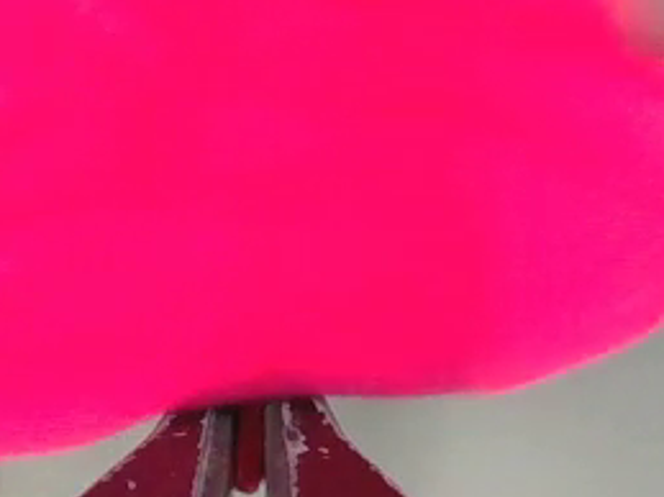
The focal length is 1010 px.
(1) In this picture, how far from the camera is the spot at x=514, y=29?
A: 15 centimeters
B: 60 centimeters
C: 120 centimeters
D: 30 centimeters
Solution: A
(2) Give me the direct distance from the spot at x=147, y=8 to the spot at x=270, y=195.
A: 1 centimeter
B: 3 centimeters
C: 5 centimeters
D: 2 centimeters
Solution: B
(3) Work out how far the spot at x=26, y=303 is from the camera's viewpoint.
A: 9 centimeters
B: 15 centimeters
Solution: B
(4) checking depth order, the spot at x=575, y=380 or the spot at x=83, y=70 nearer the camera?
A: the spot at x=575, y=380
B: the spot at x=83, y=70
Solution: B
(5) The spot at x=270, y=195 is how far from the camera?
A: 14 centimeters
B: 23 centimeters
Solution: A
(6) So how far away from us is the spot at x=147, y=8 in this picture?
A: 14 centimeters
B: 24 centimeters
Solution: A
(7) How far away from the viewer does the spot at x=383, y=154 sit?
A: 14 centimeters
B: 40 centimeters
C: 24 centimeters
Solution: A
